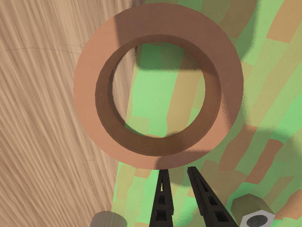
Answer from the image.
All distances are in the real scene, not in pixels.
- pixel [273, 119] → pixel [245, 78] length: 1.8 inches
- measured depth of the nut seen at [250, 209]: 5.1 inches
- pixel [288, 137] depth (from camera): 4.5 inches
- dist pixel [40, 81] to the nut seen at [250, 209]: 8.8 inches
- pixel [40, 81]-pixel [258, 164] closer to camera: Pixel [40, 81]
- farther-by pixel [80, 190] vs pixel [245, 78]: 1.8 inches
